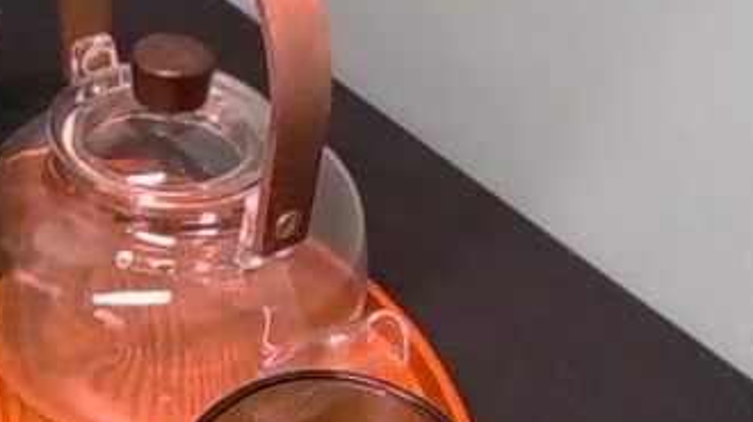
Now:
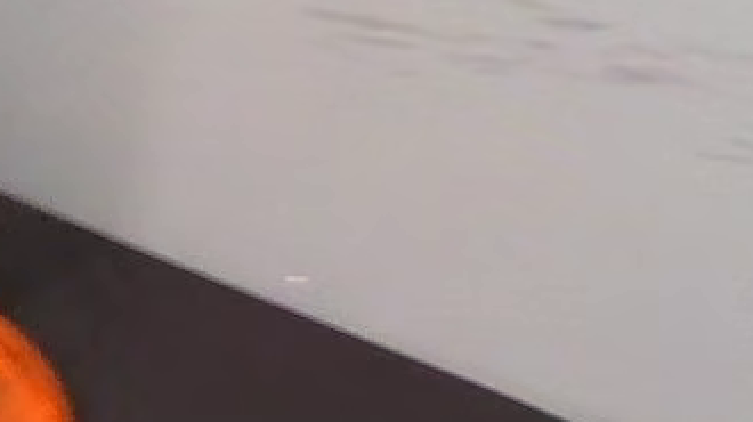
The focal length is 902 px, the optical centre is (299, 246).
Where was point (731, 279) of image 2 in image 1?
out of view
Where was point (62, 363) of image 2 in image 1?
[467, 387]
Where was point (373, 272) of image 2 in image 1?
out of view
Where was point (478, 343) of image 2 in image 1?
out of view
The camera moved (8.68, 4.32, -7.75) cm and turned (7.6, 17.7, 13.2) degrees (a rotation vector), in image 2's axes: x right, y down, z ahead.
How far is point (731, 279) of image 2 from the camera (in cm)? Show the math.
In image 1: out of view, so can't triangulate
Depth ≈ 36.7 cm
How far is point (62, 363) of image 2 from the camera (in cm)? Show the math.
In image 1: (467, 387)
Lens distortion: small
Without the rotation = (467, 387) rotated by (-7.6, -17.7, -13.2) degrees = (231, 499)
Shift in x = 231 − 62 = 169 px
Pixels from centre = 231 − 299 = -68 px
Depth = (focal length × move right − pixels from centre × move ahead) ÷ shift = (902 × 8.68 − (-68) × (-7.75)) ÷ 169 = (7829.36 − 527) ÷ 169 = 7302.36 ÷ 169 = 43.2 cm
